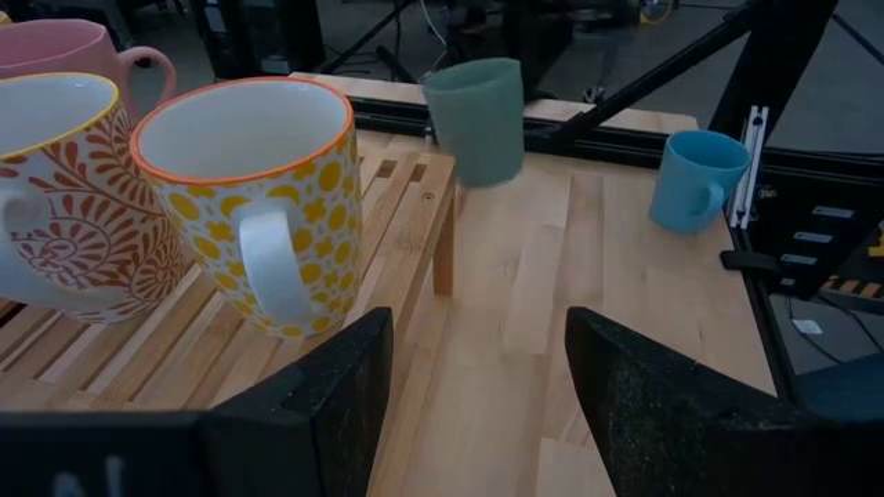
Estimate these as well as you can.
From the jaws, how far left or right is the pink mug at (60,39) in centimeters?
Answer: left 26.4 cm
Please report the left/right offset of the orange-patterned mug at (90,247) from the gripper. Use centimeters.
Answer: left 16.9 cm
The yellow-dotted mug at (243,149) is on the left or the right of the end effector?
Answer: left
